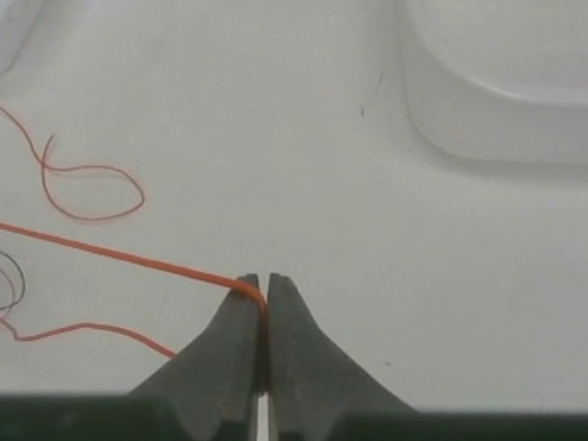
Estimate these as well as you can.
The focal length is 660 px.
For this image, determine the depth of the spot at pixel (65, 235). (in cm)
About 57.3cm.

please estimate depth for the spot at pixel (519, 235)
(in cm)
About 59.7cm.

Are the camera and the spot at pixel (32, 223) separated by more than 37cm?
Yes.

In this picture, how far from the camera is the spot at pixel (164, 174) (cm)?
About 60.4cm.

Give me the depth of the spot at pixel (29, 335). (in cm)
About 53.4cm.

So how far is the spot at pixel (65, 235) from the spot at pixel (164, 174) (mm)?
About 105mm.

